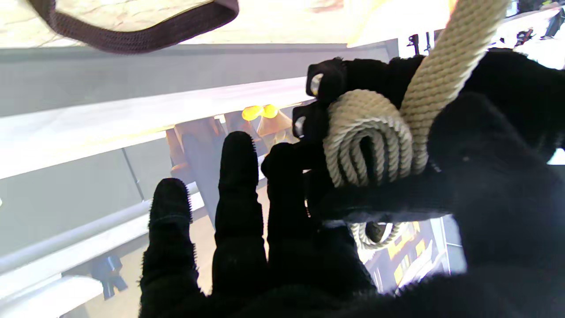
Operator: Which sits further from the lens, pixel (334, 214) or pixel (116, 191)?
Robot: pixel (116, 191)
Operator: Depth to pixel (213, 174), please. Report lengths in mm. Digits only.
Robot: 442
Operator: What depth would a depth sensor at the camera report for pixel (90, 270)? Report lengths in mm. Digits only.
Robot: 317
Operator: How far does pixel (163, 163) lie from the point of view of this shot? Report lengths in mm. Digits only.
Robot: 390
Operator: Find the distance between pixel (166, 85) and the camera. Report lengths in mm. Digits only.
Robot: 408
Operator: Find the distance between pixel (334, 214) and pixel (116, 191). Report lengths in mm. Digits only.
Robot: 355
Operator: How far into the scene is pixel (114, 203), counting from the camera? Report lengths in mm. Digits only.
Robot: 342
